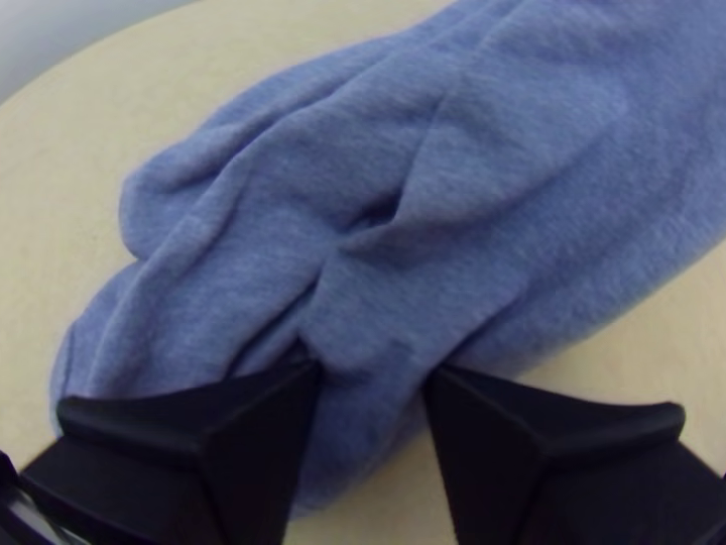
Q1. Along the viewing direction, how far away is the t-shirt seen at [474, 183]?
Options: 2.2 centimeters | 9.4 centimeters | 4.6 centimeters | 1.1 centimeters
A1. 9.4 centimeters

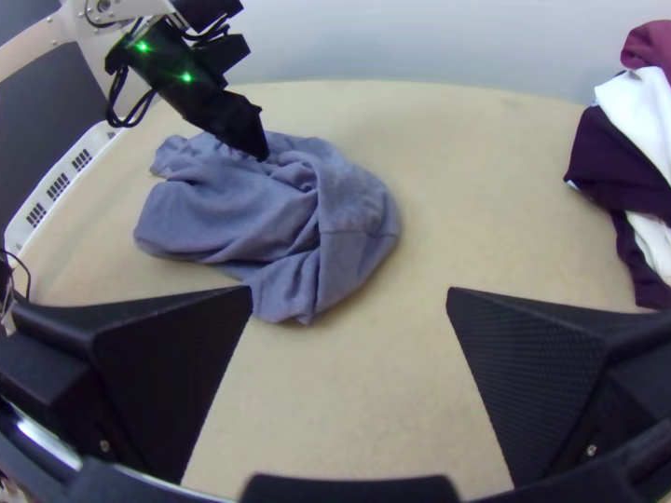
Q2. Along the viewing direction, how far away is the shirt seen at [278, 206]?
Options: 25.9 centimeters | 55.1 centimeters
A2. 25.9 centimeters

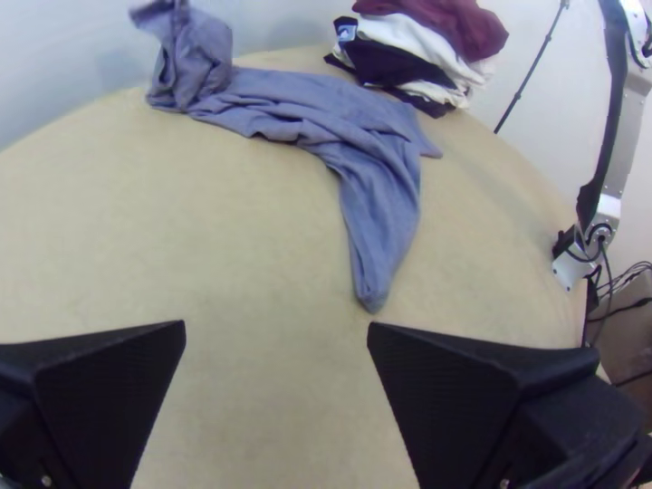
Q3. Along the viewing direction, how far away is the shirt seen at [351, 135]?
Options: 35.1 centimeters | 23.4 centimeters
A3. 35.1 centimeters

